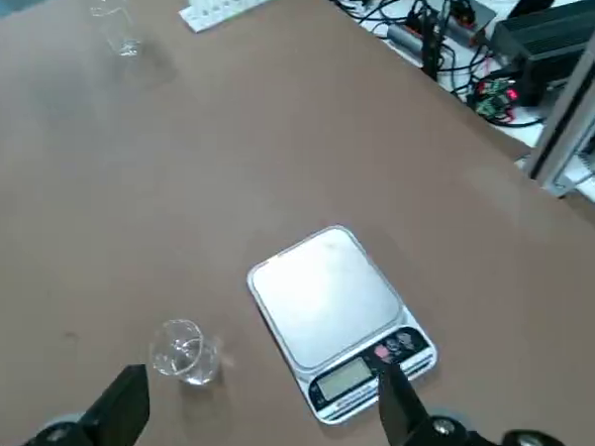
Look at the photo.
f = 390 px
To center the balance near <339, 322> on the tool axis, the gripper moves 6.5cm right and 8.1cm down.
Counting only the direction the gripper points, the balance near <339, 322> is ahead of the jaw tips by 27.1cm.
